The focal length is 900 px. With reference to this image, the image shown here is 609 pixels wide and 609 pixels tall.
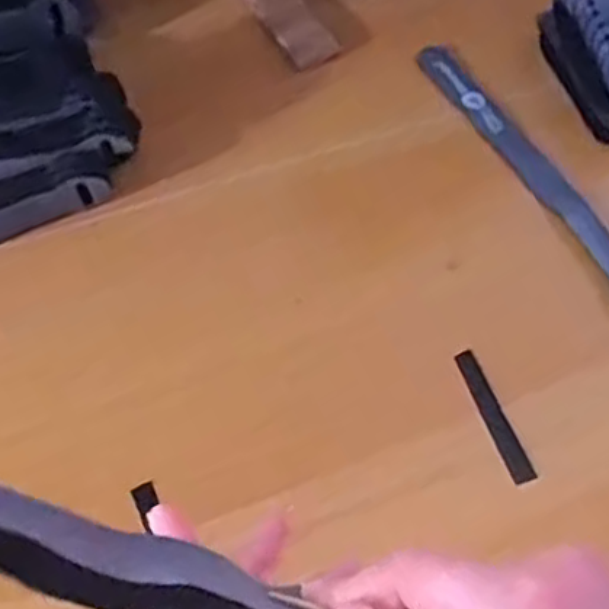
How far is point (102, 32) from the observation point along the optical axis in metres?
0.585

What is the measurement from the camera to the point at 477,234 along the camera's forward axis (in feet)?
1.572

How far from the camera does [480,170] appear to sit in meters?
0.501

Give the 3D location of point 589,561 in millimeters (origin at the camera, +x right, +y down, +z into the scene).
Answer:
(83, 74, 248)

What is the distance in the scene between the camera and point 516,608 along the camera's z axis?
23.5 cm

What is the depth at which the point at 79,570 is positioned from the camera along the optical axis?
0.232m

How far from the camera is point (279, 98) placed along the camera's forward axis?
0.548m

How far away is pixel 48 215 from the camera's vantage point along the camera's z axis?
482 millimetres

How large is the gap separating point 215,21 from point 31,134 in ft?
0.512

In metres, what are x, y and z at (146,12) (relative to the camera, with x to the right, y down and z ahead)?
(-0.094, -0.173, 0.590)

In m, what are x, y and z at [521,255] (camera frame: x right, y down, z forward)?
(0.113, -0.024, 0.470)

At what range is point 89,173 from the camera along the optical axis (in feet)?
1.575

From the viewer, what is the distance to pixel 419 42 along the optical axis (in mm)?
556
